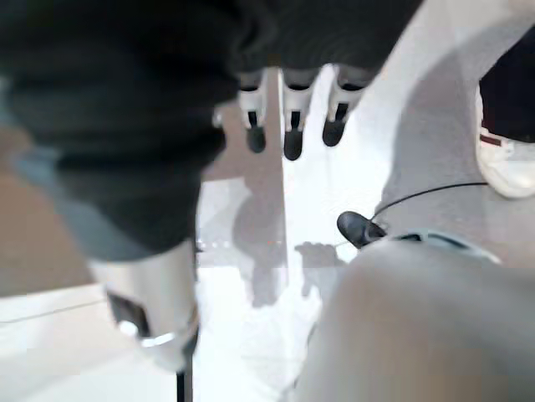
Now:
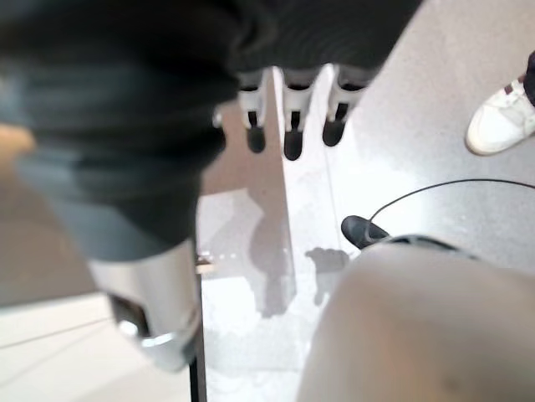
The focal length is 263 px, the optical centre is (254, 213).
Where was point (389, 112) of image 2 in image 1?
[394, 108]
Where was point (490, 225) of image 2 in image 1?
[485, 229]
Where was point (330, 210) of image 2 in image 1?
[327, 204]
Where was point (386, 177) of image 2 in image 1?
[386, 174]
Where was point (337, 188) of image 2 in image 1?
[336, 182]
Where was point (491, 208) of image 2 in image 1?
[487, 212]
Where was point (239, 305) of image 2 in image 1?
[230, 294]
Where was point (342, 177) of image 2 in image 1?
[341, 171]
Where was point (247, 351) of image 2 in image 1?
[236, 340]
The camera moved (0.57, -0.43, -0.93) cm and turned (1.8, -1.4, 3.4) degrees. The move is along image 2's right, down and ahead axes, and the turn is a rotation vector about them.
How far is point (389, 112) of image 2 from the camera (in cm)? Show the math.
Match in image 1: (394, 108)
Lens distortion: small
With the camera's turn undone = (394, 108) rotated by (-1.8, 1.4, -3.4) degrees = (394, 108)
Shift in x = 394 − 389 = 5 px, too small to triangulate
Estimated depth ≈ 59.2 cm
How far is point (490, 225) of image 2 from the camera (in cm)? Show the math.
Match in image 1: (485, 229)
Lens distortion: small
With the camera's turn undone = (485, 229) rotated by (-1.8, 1.4, -3.4) degrees = (498, 223)
Shift in x = 498 − 490 = 8 px, too small to triangulate
Estimated depth ≈ 51.6 cm
